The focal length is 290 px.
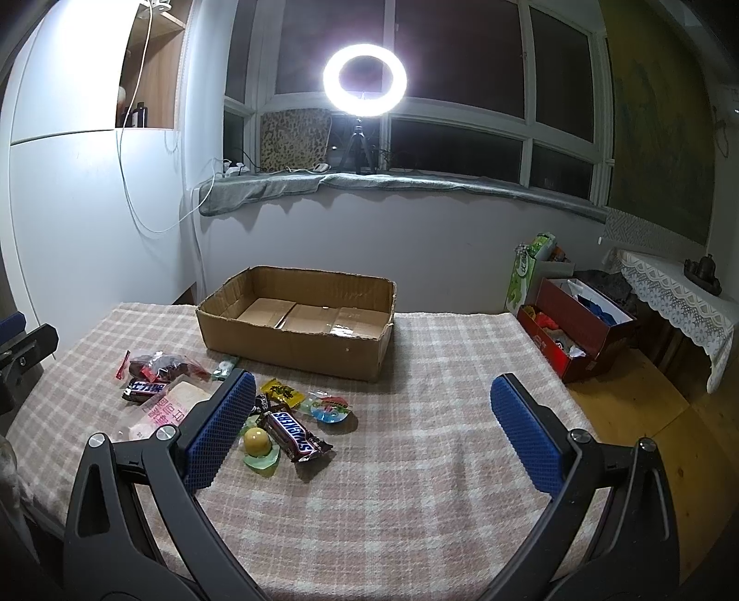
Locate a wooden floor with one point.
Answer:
[647,416]

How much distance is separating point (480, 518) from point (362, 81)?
1.049 metres

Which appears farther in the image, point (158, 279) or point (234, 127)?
point (234, 127)

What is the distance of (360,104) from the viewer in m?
0.756

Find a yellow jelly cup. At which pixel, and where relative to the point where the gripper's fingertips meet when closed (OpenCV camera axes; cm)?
(257, 442), offset (-10.4, 10.0, 9.1)

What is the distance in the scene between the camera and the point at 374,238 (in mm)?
843

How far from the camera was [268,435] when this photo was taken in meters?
0.234

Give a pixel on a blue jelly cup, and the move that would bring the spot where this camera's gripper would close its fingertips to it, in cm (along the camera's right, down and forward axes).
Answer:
[329,407], offset (-4.2, 7.8, 13.7)

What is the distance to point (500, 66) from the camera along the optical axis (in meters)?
1.181

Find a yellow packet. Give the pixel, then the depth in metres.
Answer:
[281, 392], 0.295 metres

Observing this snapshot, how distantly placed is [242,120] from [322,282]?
1.315m

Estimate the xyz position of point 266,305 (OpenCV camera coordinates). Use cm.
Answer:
(-18.0, 2.2, 46.7)

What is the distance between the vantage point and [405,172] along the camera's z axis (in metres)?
1.378

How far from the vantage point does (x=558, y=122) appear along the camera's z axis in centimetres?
130.3

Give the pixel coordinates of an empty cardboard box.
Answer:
(300, 324)

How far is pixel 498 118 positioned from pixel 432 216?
1.094 meters

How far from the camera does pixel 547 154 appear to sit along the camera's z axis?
1413mm

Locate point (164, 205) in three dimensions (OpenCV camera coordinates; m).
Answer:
(-0.597, -0.253, 0.638)

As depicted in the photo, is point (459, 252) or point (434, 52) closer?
point (459, 252)

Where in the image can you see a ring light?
[365,76]

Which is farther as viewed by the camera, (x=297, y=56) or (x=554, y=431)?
(x=297, y=56)

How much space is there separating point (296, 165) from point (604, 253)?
150.6 cm

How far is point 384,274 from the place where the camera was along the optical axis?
892 mm
